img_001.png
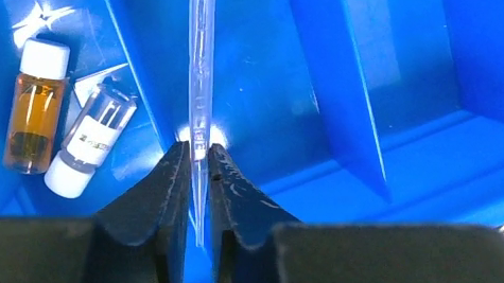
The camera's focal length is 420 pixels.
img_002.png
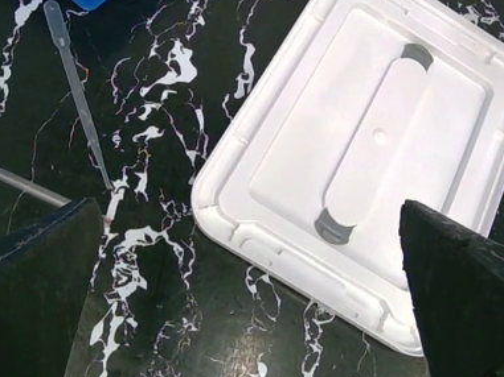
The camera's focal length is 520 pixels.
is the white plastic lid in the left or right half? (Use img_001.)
Left

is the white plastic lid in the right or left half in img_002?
Right

